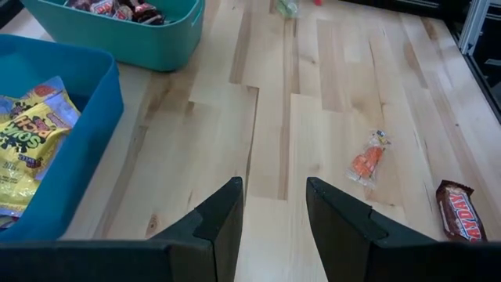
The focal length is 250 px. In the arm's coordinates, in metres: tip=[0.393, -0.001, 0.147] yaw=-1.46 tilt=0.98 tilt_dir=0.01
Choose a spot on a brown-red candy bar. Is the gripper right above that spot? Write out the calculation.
Brown-red candy bar: at (463, 226)
Going straight down, the gripper lands at: (242, 259)
Error right in the picture: about 0.219 m
Error up in the picture: about 0.030 m
Picture right, in the arm's axes = (cos(yaw), sin(yaw)) = (cos(-1.46), sin(-1.46)) = (0.111, -0.994)
Picture up, in the arm's axes = (-sin(yaw), cos(yaw)) = (0.994, 0.111)
Move = error right * picture right + error up * picture up = 0.219 * (0.111, -0.994) + 0.030 * (0.994, 0.111) = (0.054, -0.214) m
Goal = tip + move = (0.393, -0.001) + (0.054, -0.214) = (0.447, -0.215) m
Length of the move = sqrt(0.054^2 + (-0.214)^2) = 0.221 m
Lined up (within 0.02 m)? 0.221 >= 0.02, so no
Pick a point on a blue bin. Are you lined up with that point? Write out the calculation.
Blue bin: at (35, 59)
Going straight down, the gripper lands at: (242, 259)
Error right in the picture: about -0.229 m
Error up in the picture: about 0.177 m
Picture right, in the arm's axes = (cos(yaw), sin(yaw)) = (cos(-1.46), sin(-1.46)) = (0.111, -0.994)
Picture up, in the arm's axes = (-sin(yaw), cos(yaw)) = (0.994, 0.111)
Move = error right * picture right + error up * picture up = -0.229 * (0.111, -0.994) + 0.177 * (0.994, 0.111) = (0.151, 0.247) m
Goal = tip + move = (0.393, -0.001) + (0.151, 0.247) = (0.544, 0.246) m
Length of the move = sqrt(0.151^2 + 0.247^2) = 0.289 m
Lined up (within 0.02 m)? 0.289 >= 0.02, so no
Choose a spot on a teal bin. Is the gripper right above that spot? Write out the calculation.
Teal bin: at (155, 47)
Going straight down, the gripper lands at: (242, 259)
Error right in the picture: about -0.111 m
Error up in the picture: about 0.212 m
Picture right, in the arm's axes = (cos(yaw), sin(yaw)) = (cos(-1.46), sin(-1.46)) = (0.111, -0.994)
Picture up, in the arm's axes = (-sin(yaw), cos(yaw)) = (0.994, 0.111)
Move = error right * picture right + error up * picture up = -0.111 * (0.111, -0.994) + 0.212 * (0.994, 0.111) = (0.198, 0.134) m
Goal = tip + move = (0.393, -0.001) + (0.198, 0.134) = (0.591, 0.133) m
Length of the move = sqrt(0.198^2 + 0.134^2) = 0.239 m
Lined up (within 0.02 m)? 0.239 >= 0.02, so no
